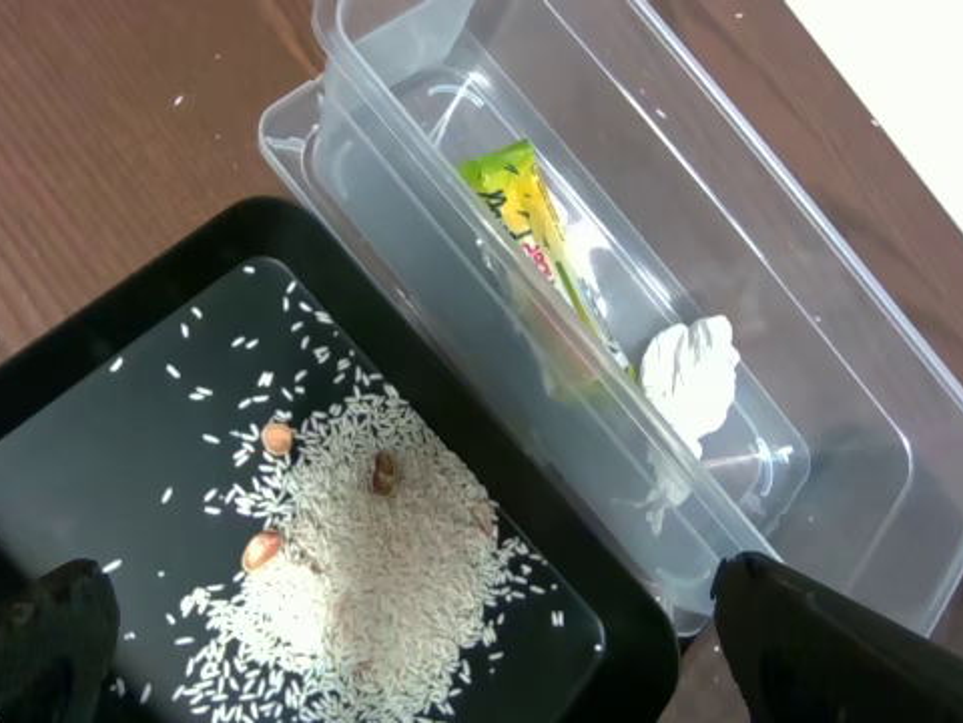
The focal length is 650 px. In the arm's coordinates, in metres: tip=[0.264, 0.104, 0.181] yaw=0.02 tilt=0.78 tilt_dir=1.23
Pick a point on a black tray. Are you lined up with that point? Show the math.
Black tray: pixel (65, 438)
Where the gripper would land if lowered vertically: (257, 560)
Error right in the image ≈ -0.079 m
Error up in the image ≈ 0.047 m
Image right, in the arm's axes = (cos(yaw), sin(yaw)) = (cos(0.02), sin(0.02)) = (1.000, 0.020)
Image up, in the arm's axes = (-sin(yaw), cos(yaw)) = (-0.020, 1.000)
Move = error right * image right + error up * image up = -0.079 * (1.000, 0.020) + 0.047 * (-0.020, 1.000) = (-0.080, 0.045) m
Goal = tip + move = (0.264, 0.104) + (-0.080, 0.045) = (0.184, 0.149) m
Length of the move = sqrt((-0.080)^2 + 0.045^2) = 0.092 m
Lined up (within 0.02 m)? 0.092 >= 0.02, so no
